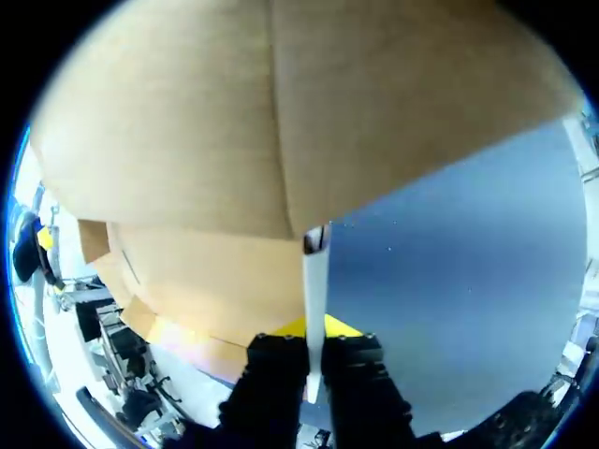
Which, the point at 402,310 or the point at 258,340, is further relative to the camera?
the point at 402,310

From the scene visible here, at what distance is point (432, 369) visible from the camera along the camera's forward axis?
148mm

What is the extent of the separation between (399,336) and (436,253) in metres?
0.088

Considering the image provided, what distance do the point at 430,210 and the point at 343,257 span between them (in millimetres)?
97

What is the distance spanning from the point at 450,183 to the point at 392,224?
0.254ft

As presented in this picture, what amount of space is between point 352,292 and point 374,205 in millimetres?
86

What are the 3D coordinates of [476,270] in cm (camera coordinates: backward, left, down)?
(-14.3, -16.2, 3.1)

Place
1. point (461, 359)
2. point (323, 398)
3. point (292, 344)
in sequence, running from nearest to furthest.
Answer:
point (292, 344) → point (461, 359) → point (323, 398)

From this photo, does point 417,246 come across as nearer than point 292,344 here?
No

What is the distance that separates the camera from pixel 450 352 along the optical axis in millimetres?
144

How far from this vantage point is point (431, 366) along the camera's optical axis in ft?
0.490

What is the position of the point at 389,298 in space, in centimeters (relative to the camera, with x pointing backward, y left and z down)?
(-17.0, -7.2, 5.6)

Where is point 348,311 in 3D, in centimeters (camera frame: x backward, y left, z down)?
(-18.2, -3.5, 7.0)

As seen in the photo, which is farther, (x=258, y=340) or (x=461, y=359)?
(x=461, y=359)

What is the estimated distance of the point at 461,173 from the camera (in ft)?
0.496

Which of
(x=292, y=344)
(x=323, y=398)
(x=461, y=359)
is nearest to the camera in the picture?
(x=292, y=344)

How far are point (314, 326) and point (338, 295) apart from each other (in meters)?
0.122

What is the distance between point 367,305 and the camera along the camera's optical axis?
17.6 cm

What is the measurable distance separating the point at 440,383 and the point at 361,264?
6.95 inches

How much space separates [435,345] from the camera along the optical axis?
15.1cm

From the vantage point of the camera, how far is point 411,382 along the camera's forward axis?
0.154 meters

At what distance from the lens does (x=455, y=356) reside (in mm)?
142

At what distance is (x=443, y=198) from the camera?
15.8 cm
